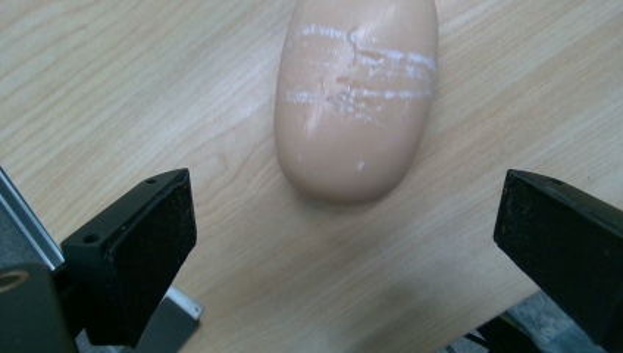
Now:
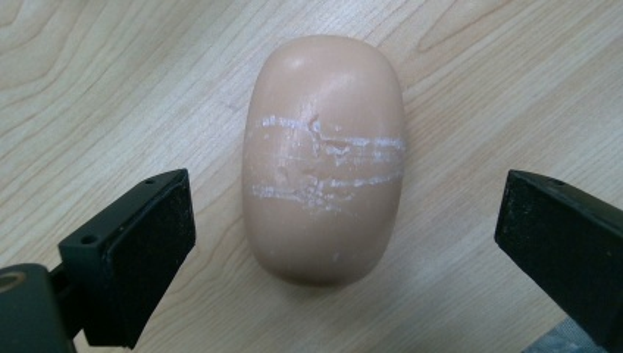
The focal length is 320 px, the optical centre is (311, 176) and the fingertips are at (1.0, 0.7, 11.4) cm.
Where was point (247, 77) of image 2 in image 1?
[289, 2]
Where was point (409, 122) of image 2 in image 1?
[441, 56]
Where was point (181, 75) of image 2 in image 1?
out of view
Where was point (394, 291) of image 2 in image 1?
[410, 223]
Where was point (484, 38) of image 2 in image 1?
out of view
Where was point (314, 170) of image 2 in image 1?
[348, 78]
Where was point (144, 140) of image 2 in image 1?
[186, 55]
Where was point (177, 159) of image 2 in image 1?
[213, 77]
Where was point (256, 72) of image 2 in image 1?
out of view
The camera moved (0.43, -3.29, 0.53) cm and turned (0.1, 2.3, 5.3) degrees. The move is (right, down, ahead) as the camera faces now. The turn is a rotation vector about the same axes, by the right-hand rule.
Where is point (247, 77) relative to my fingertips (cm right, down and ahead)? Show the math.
Match in image 1: (289, 2)
Lens distortion: small
Without the rotation = (289, 2) rotated by (-0.1, -2.3, -5.3) degrees = (260, 5)
Shift in y = 5 - 77 = -72 px
Pixels from centre = 5 - 176 = -171 px
Depth = (focal length * move down - pixels from centre * move ahead) / shift = (320 * (-3.29) - (-171) * 0.53) / (-72) = (-1052.8 - (-90.63)) / (-72) = -962.17 / (-72) = 13.4 cm
Right of the camera = (x - centre x) * depth / focal length = (247 - 311) * 13.4 / 320 = -2.7 cm
Down from the camera = (y - centre y) * depth / focal length = (77 - 176) * 13.4 / 320 = -4.1 cm
From the fingertips = (right, down, depth) - fingertips = (-2.7, -4.1, 13.4) - (1.0, 0.7, 11.4) = (-3.7, -4.8, 2.0) cm
Would closing now pinch that exact spot? no
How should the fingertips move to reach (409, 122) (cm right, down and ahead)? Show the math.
Match in image 1: (441, 56)
Lens distortion: small
Without the rotation = (441, 56) rotated by (-0.1, -2.3, -5.3) degrees = (415, 48)
Shift in y = 48 - 122 = -74 px
Pixels from centre = 48 - 176 = -128 px
Depth = (focal length * move down - pixels from centre * move ahead) / shift = (320 * (-3.29) - (-128) * 0.53) / (-74) = (-1052.8 - (-67.84)) / (-74) = -984.96 / (-74) = 13.3 cm
Right of the camera = (x - centre x) * depth / focal length = (409 - 311) * 13.3 / 320 = 4.1 cm
Down from the camera = (y - centre y) * depth / focal length = (122 - 176) * 13.3 / 320 = -2.2 cm
From the fingertips = (right, down, depth) - fingertips = (4.1, -2.2, 13.3) - (1.0, 0.7, 11.4) = (3.1, -2.9, 1.9) cm
Would closing now pinch that exact spot? no
